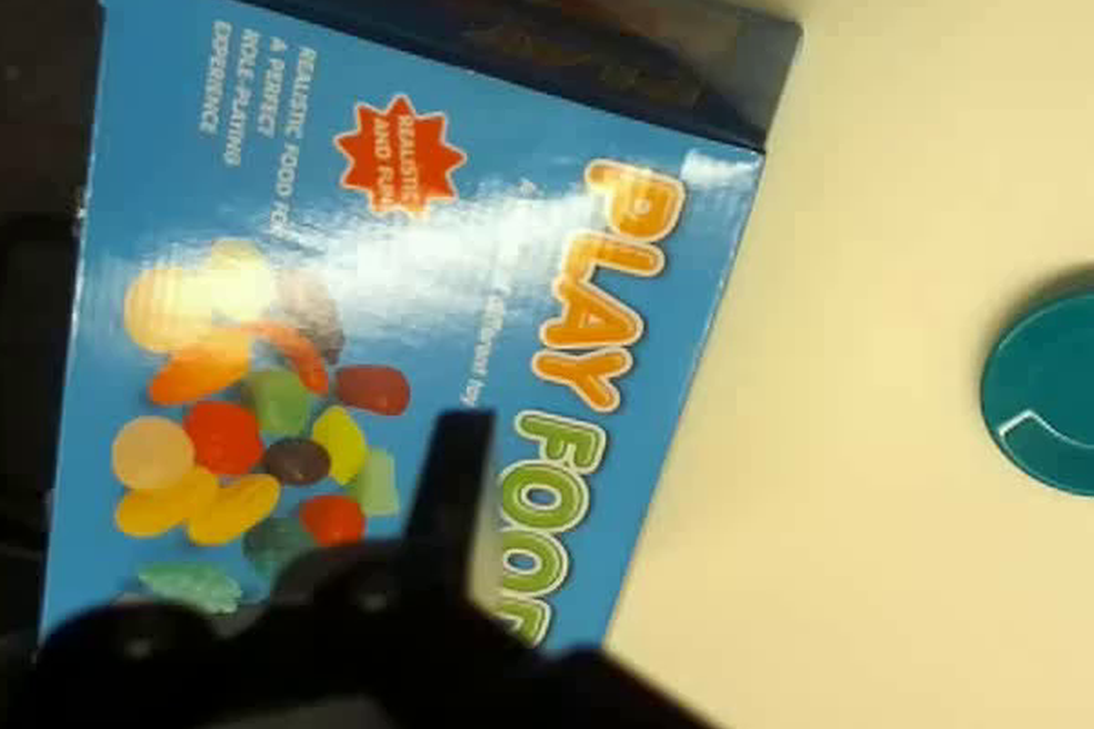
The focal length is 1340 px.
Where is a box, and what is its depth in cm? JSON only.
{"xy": [433, 123], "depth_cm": 39.7}
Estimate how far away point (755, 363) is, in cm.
59.6
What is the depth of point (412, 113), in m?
0.397
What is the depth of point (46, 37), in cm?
160.5
